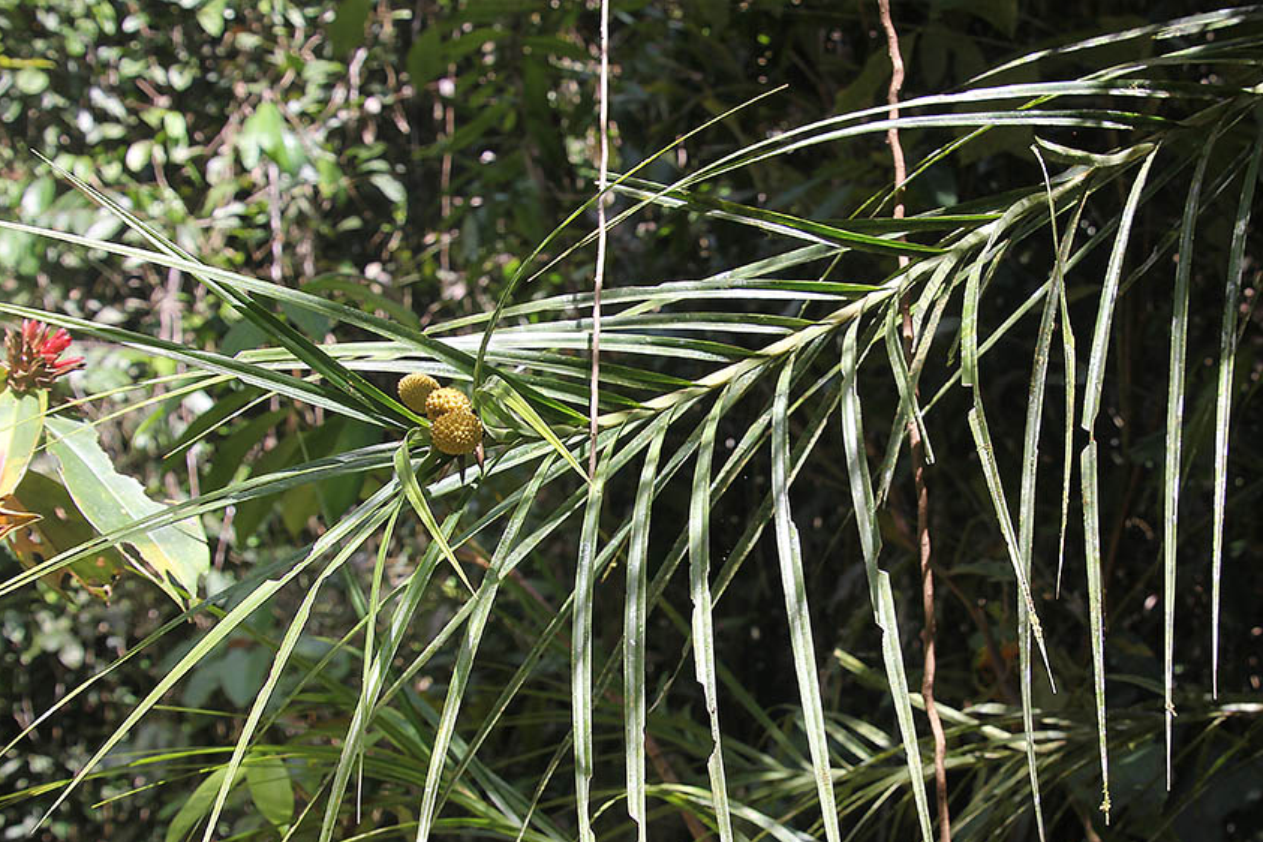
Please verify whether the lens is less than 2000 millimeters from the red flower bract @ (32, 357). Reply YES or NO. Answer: YES
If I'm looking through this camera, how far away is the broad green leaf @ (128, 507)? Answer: about 877 millimeters
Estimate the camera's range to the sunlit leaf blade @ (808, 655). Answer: about 726 millimeters
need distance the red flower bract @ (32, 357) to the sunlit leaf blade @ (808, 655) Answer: about 419 millimeters
